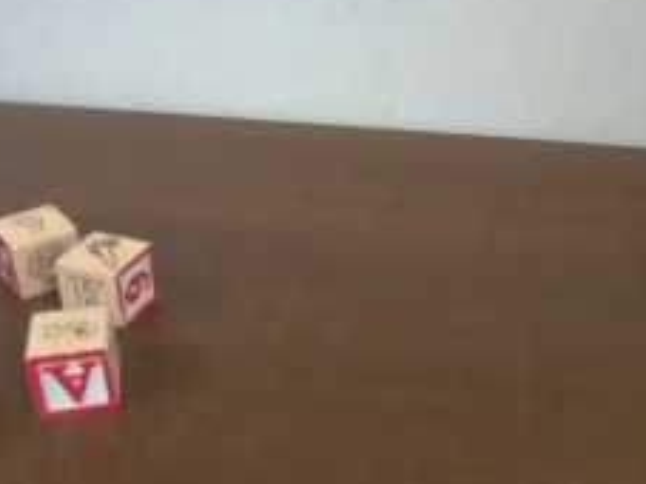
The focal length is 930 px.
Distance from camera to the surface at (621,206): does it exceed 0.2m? Yes
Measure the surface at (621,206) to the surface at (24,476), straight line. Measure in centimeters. Roughly 35.0cm
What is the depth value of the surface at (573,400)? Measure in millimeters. Roughly 381mm
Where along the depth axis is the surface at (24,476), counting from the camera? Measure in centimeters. Roughly 35.8cm
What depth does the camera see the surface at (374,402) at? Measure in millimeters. Roughly 386mm
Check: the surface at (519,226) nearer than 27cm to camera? No
